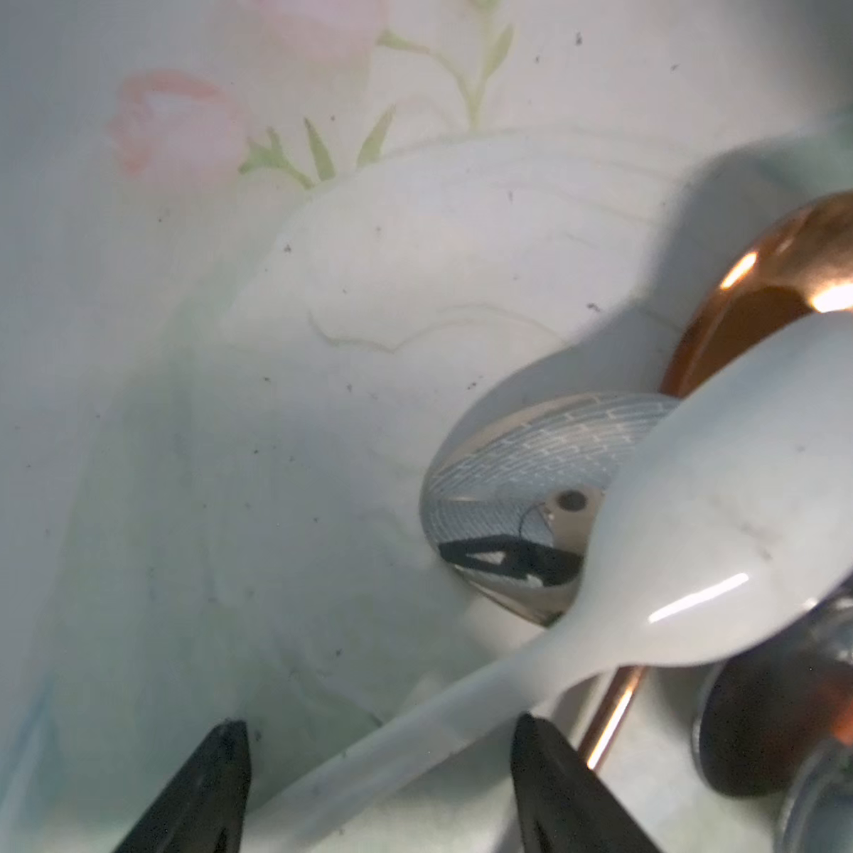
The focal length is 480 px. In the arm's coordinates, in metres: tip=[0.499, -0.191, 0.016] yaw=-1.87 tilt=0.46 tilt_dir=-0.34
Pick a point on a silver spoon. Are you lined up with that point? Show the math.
Silver spoon: pixel (773, 697)
Spot straight below the gripper: (385, 715)
Offset right in the image ≈ 0.071 m
Offset up in the image ≈ 0.006 m
Image right, in the arm's axes = (cos(yaw), sin(yaw)) = (cos(-1.87), sin(-1.87)) = (-0.295, -0.956)
Image up, in the arm's axes = (-sin(yaw), cos(yaw)) = (0.956, -0.295)
Move = offset right × image right + offset up × image up = 0.071 × (-0.295, -0.956) + 0.006 × (0.956, -0.295) = (-0.015, -0.070) m
Target = tip + move = (0.499, -0.191) + (-0.015, -0.070) = (0.484, -0.261) m
Length of the move = √((-0.015)² + (-0.070)²) = 0.072 m
Lined up (within 0.02 m)? 0.072 ≥ 0.02, so no
